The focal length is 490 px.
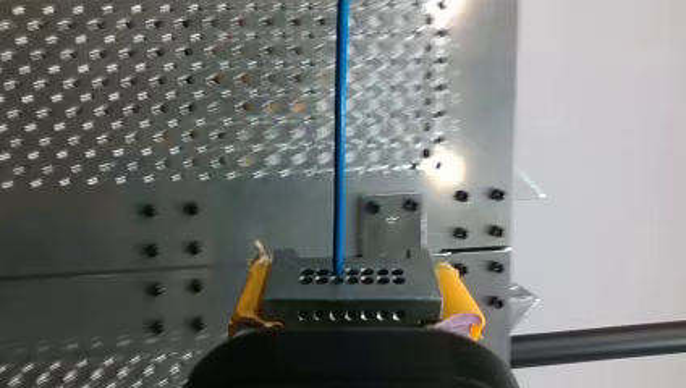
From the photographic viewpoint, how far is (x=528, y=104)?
403 millimetres

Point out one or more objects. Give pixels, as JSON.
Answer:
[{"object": "blue cable", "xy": [342, 122]}, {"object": "dark connector", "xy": [353, 293]}]

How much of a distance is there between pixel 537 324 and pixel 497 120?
0.20 m

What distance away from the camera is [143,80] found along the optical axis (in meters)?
0.35

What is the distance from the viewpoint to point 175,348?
38.4cm

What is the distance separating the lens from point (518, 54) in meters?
0.39

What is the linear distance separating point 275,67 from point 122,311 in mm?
220

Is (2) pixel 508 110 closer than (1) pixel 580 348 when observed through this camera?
Yes

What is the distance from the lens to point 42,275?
36.6 centimetres

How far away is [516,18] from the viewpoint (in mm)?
377

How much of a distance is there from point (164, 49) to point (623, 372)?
489 millimetres

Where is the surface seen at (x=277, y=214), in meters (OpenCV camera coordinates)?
(-0.053, 0.005, 0.378)

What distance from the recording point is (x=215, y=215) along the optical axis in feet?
1.23

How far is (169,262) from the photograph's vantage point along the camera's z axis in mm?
374

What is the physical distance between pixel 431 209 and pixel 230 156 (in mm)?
162

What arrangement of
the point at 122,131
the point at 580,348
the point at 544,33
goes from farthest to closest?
the point at 580,348 > the point at 544,33 > the point at 122,131

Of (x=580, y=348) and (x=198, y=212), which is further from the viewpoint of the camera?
(x=580, y=348)

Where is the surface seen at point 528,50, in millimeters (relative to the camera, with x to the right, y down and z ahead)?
(145, -125, 388)
